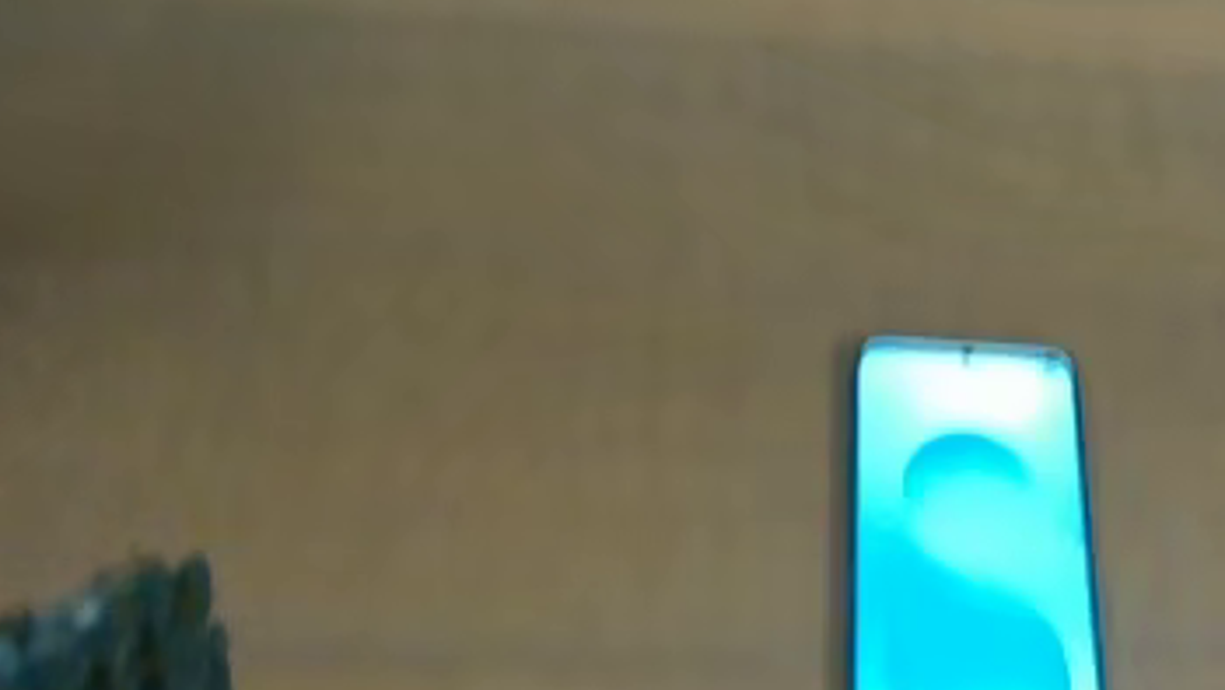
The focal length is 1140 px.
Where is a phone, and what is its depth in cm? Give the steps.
Position in the image: (978, 667)
Edge pixels: (852, 598), (1093, 598)
Apparent size = 1093 - 852 = 241 px
Actual size ≈ 7.3 cm
Distance = focal length · actual size / apparent size = 1140 · 7.3 / 241 = 34.5 cm
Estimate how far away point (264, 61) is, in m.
0.41
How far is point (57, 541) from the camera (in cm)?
33.2
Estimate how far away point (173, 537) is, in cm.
33.5
